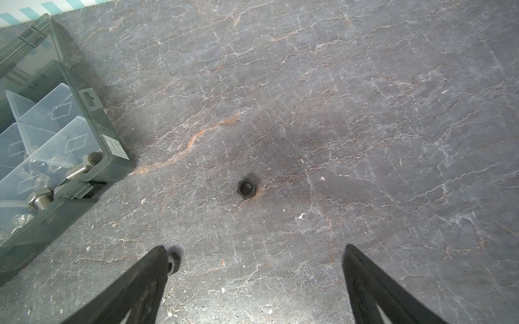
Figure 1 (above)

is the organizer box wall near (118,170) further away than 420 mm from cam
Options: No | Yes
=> No
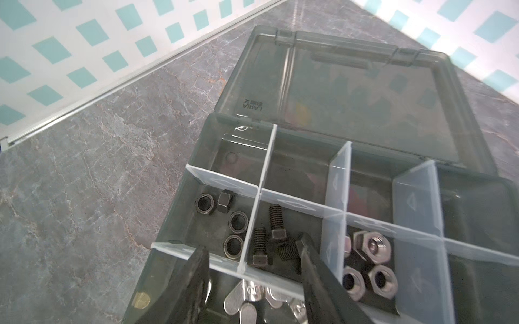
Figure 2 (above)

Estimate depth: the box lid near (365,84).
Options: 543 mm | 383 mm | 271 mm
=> 271 mm
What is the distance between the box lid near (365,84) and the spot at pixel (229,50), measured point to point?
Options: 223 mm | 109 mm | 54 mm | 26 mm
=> 223 mm
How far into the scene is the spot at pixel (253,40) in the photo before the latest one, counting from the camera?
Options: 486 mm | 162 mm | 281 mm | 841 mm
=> 281 mm
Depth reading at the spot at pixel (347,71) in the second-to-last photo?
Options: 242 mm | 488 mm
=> 242 mm
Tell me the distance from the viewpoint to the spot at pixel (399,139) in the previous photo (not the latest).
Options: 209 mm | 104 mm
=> 209 mm
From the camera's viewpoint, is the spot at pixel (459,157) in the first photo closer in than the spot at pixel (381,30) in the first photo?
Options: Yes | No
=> Yes
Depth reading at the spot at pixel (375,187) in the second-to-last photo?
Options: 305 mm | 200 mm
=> 200 mm
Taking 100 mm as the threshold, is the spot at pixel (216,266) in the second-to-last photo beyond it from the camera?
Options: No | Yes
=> Yes
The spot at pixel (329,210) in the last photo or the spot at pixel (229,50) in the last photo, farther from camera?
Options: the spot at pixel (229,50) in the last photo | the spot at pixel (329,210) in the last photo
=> the spot at pixel (229,50) in the last photo
